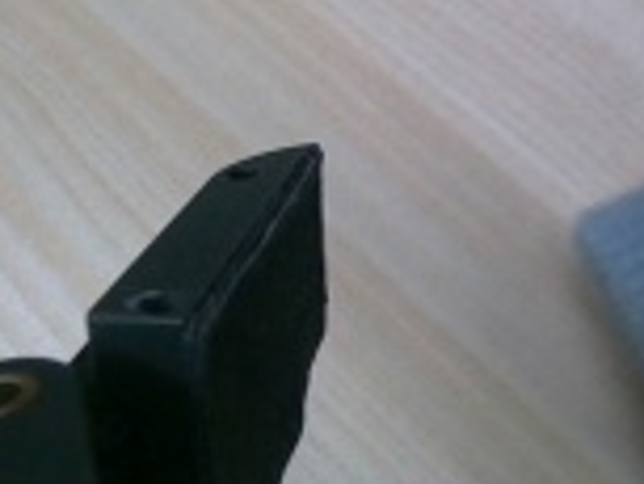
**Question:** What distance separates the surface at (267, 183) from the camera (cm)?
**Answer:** About 9.1 centimeters.

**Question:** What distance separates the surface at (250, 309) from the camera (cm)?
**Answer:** About 7.9 centimeters.

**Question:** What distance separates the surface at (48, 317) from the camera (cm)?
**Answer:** About 18.0 centimeters.

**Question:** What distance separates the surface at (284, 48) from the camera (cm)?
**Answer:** About 18.0 centimeters.

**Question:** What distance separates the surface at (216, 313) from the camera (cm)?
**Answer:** About 7.2 centimeters.

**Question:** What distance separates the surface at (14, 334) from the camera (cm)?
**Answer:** About 18.2 centimeters.

